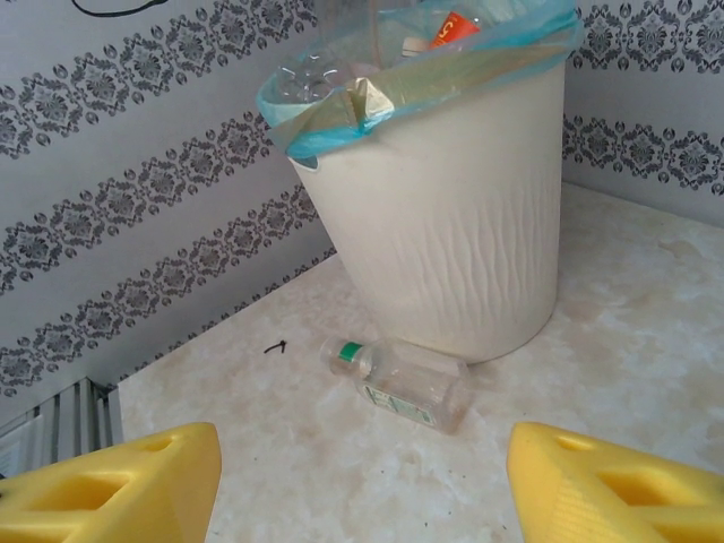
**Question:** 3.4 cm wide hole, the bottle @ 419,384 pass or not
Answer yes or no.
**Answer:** No

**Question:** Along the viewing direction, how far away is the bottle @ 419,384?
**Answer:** About 0.402 m from the camera.

